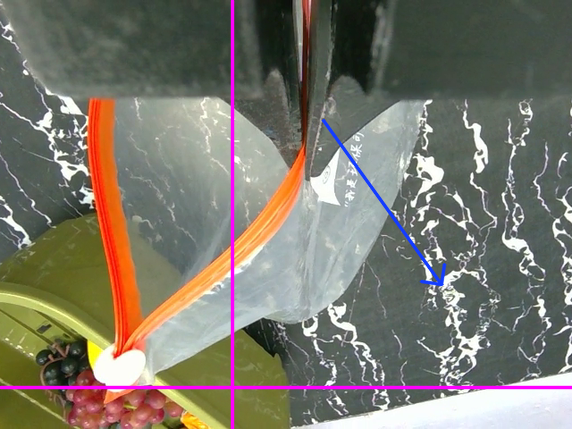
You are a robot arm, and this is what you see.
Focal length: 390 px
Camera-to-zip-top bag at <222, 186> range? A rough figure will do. 41 cm
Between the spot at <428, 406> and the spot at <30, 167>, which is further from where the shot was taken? the spot at <428, 406>
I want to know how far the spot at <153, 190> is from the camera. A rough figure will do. 42 cm
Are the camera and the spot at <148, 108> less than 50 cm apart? yes
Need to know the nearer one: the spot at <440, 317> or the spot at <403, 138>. the spot at <403, 138>
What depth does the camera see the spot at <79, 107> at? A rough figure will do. 37 cm
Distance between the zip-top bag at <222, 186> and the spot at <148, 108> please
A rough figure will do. 11 cm
